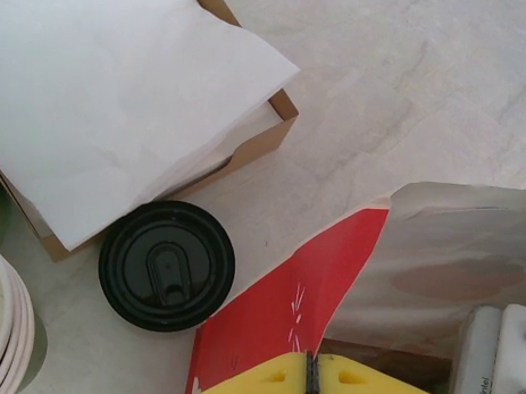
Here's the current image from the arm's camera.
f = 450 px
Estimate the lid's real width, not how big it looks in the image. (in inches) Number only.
3.6
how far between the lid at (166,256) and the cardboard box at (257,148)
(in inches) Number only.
4.5
